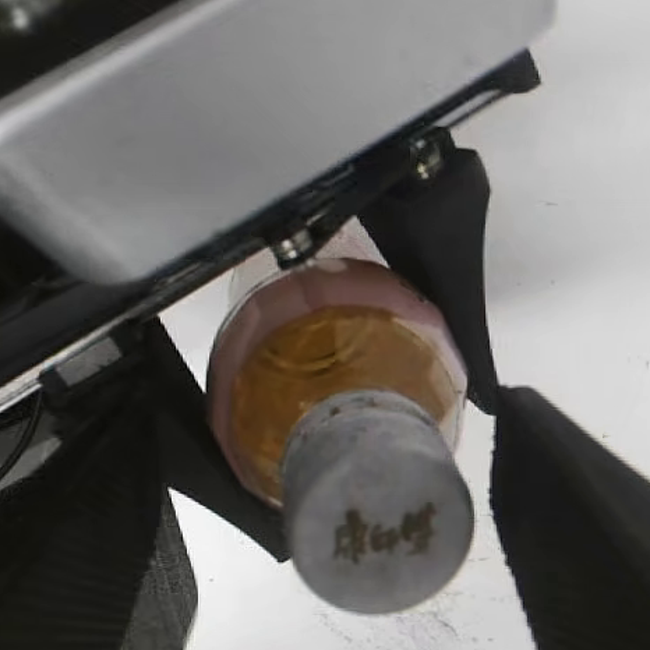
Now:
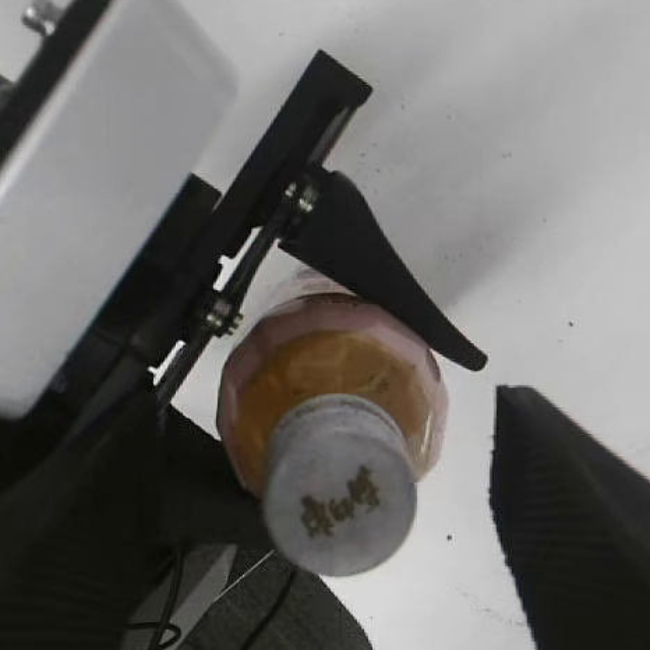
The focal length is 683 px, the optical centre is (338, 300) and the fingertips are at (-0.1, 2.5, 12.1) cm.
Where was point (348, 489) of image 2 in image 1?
[402, 520]
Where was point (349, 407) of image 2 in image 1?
[422, 422]
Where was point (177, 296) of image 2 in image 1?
[281, 211]
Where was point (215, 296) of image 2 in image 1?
[300, 225]
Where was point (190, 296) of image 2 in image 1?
[284, 215]
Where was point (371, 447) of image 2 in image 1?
[451, 486]
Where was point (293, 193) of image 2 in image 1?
[418, 151]
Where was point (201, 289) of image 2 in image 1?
[293, 213]
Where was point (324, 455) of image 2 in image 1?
[396, 473]
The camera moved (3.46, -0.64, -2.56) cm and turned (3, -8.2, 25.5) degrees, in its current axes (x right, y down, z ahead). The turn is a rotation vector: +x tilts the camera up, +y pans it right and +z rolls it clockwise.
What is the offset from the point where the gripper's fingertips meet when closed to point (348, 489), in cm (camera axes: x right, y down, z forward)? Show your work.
Match in image 1: (402, 520)
Lens distortion: small
Without the rotation = (402, 520) rotated by (-3, 8.2, -25.5) degrees = (604, 493)
Shift in x = 604 - 348 = 256 px
Pixels from centre = 604 - 338 = 266 px
Depth = (focal length * move right - pixels from centre * move ahead) / shift = (683 * 3.46 - 266 * (-2.56)) / 256 = (2363.18 - (-680.96)) / 256 = 3044.14 / 256 = 11.9 cm
Right of the camera = (x - centre x) * depth / focal length = (348 - 338) * 11.9 / 683 = 0.2 cm
Down from the camera = (y - centre y) * depth / focal length = (489 - 300) * 11.9 / 683 = 3.3 cm
From the fingertips = (right, down, depth) - fingertips = (0.2, 3.3, 11.9) - (-0.1, 2.5, 12.1) = (0.3, 0.8, -0.2) cm
Between the fingers? yes
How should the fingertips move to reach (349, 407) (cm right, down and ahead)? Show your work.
Match in image 1: (422, 422)
Lens distortion: small
Without the rotation = (422, 422) rotated by (-3, 8.2, -25.5) degrees = (577, 391)
Shift in x = 577 - 349 = 228 px
Pixels from centre = 577 - 338 = 239 px
Depth = (focal length * move right - pixels from centre * move ahead) / shift = (683 * 3.46 - 239 * (-2.56)) / 228 = (2363.18 - (-611.84)) / 228 = 2975.02 / 228 = 13.0 cm
Right of the camera = (x - centre x) * depth / focal length = (349 - 338) * 13.0 / 683 = 0.2 cm
Down from the camera = (y - centre y) * depth / focal length = (407 - 300) * 13.0 / 683 = 2.0 cm
From the fingertips = (right, down, depth) - fingertips = (0.2, 2.0, 13.0) - (-0.1, 2.5, 12.1) = (0.3, -0.5, 0.9) cm
Between the fingers? maybe
